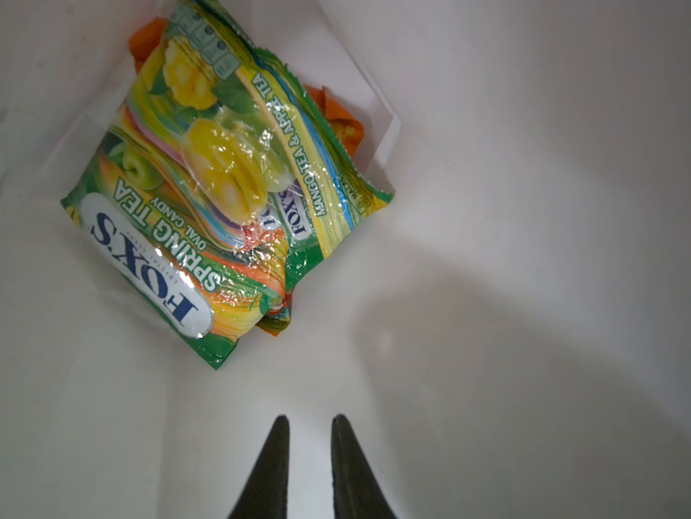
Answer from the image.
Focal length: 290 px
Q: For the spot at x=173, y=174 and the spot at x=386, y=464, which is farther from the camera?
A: spot at x=386, y=464
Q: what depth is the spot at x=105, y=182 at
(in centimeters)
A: 12.9
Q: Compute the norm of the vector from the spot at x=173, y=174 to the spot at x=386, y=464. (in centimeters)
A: 16.9
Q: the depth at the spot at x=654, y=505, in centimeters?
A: 11.5
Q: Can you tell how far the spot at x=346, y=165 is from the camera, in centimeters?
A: 14.8
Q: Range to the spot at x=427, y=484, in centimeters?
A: 14.0
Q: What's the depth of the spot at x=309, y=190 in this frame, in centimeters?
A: 14.4
